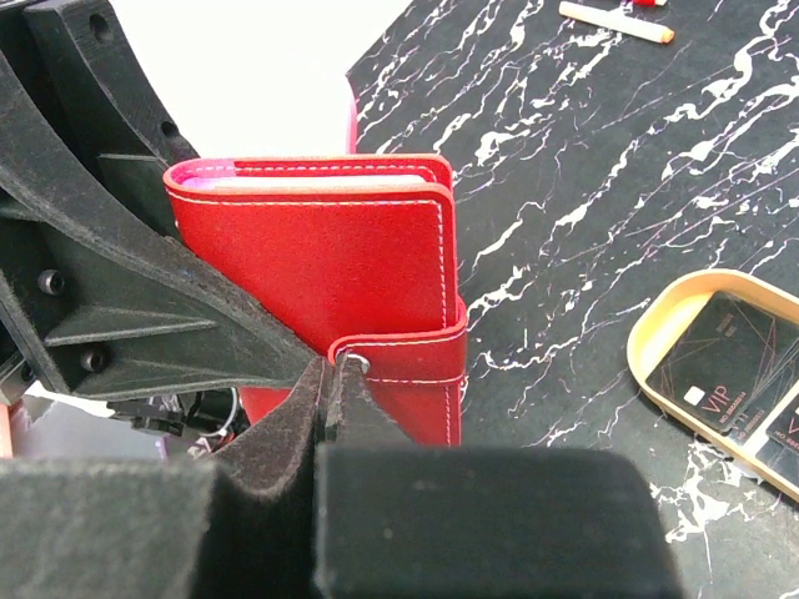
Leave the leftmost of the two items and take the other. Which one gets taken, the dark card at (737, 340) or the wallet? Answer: the dark card
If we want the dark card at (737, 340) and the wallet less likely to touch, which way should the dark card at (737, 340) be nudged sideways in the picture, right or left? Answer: right
